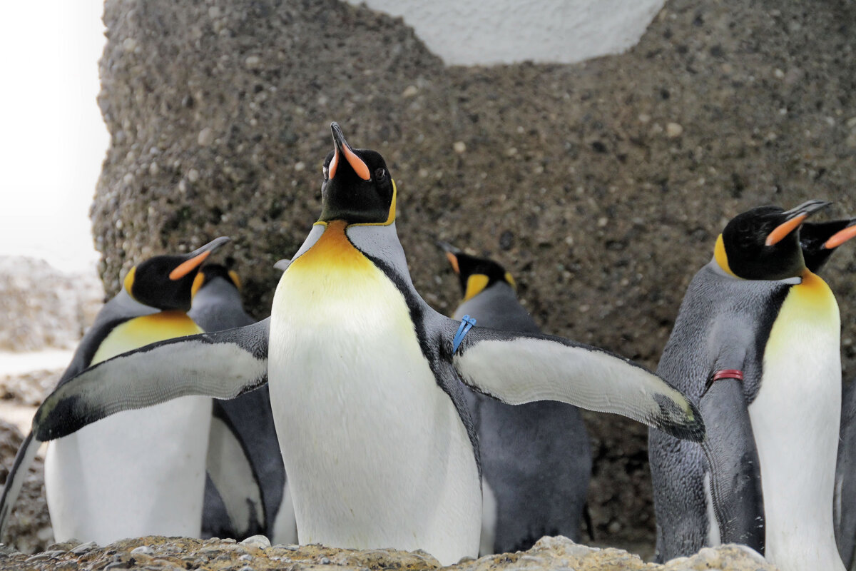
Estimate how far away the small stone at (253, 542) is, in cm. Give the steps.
Edges: (243, 540), (270, 545)
Real size ≈ 3.5 cm
Size in the image = √((270 − 243)² + (545 − 540)²) = 27 px
Focal length ≈ 3480 px
Distance from the camera = focal length × real size / size in the image = 3480 × 3.5 / 27 = 451.1 cm
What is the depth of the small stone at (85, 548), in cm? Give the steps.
Edges: (71, 553), (95, 543)
Real size ≈ 3.2 cm
Size in the image = √((95 − 71)² + (553 − 543)²) = 26 px
Distance from the camera = focal length × real size / size in the image = 3480 × 3.2 / 26 = 428.3 cm
